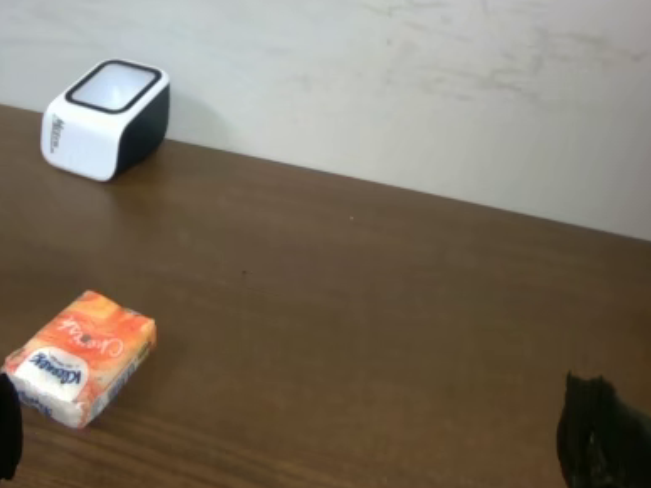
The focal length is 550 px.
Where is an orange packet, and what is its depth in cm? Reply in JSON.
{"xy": [71, 367], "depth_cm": 29.2}
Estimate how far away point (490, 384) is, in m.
0.365
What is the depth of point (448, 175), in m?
0.614
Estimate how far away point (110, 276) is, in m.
0.409
